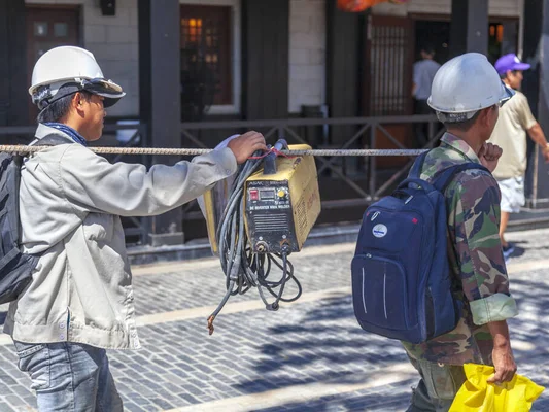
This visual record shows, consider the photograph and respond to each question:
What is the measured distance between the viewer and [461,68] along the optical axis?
10.7ft

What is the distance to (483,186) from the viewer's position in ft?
10.2

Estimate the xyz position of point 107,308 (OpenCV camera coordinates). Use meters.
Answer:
(-0.58, 0.35, 3.17)

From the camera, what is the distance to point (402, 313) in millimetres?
3066

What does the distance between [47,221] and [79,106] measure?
0.43m

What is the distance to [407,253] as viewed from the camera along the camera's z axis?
9.98ft

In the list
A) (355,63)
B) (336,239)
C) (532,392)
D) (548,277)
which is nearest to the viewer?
(532,392)

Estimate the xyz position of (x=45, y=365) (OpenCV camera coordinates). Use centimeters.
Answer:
(-78, 54, 314)

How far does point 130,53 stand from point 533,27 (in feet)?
16.5

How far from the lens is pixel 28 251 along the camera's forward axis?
313 cm

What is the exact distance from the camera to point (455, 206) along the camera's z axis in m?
3.12

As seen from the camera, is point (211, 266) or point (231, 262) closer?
point (231, 262)

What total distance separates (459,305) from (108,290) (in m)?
1.22

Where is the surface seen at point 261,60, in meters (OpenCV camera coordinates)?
(-0.19, -2.03, 12.77)

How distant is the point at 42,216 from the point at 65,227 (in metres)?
0.09

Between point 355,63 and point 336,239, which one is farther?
point 355,63

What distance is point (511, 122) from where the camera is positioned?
27.7 feet

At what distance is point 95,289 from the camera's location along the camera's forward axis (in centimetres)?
315

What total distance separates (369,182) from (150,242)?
2.79 m

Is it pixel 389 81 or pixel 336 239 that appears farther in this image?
pixel 389 81

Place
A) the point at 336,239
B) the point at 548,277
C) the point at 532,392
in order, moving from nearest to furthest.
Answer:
1. the point at 532,392
2. the point at 548,277
3. the point at 336,239

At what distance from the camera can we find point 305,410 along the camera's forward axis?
5008mm

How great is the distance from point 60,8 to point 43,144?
8842mm
